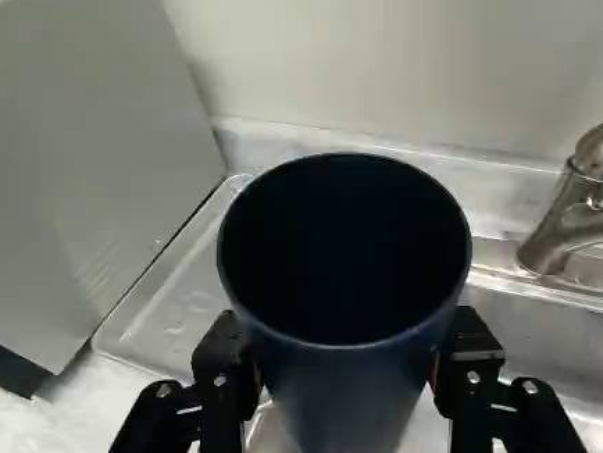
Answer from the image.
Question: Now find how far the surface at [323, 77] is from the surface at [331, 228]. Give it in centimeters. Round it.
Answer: 37 centimeters

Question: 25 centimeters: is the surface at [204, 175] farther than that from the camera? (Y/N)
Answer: Y

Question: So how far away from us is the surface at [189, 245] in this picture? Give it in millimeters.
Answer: Approximately 498 millimeters.

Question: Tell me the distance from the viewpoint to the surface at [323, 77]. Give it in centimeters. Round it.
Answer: Estimated at 45 centimeters.

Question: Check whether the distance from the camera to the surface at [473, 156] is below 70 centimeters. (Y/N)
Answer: Y

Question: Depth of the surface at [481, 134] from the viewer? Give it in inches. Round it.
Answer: I'd estimate 16 inches.

